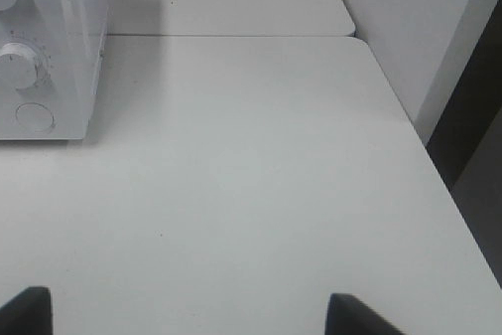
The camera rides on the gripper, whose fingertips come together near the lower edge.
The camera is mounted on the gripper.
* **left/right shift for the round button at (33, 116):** 0.15 m left
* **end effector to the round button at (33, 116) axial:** 0.38 m
